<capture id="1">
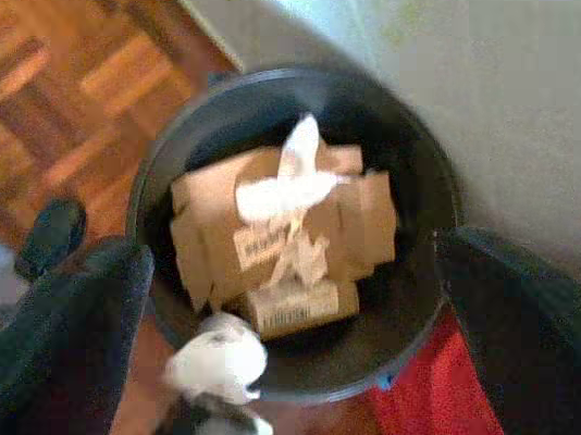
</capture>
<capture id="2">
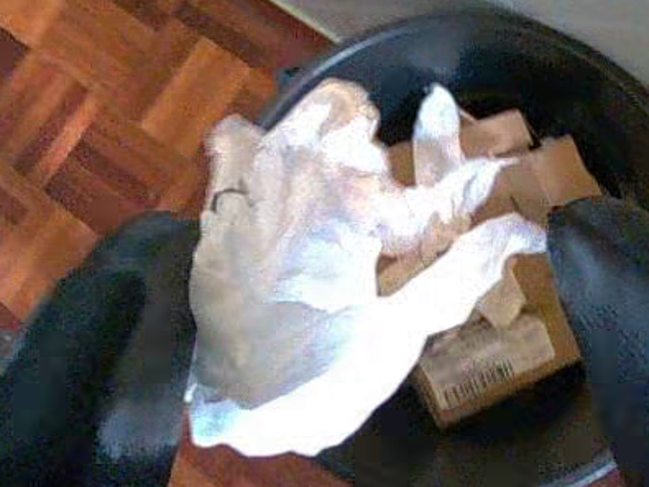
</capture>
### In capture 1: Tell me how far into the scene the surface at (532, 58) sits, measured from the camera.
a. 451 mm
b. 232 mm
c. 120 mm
b

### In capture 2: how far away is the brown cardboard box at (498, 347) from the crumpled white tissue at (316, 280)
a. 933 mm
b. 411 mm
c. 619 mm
b

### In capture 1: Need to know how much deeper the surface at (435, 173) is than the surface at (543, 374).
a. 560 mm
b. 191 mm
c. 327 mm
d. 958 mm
c

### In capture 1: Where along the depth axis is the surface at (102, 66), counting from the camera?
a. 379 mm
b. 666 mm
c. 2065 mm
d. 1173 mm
b

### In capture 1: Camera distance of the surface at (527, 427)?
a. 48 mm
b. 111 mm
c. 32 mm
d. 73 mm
d

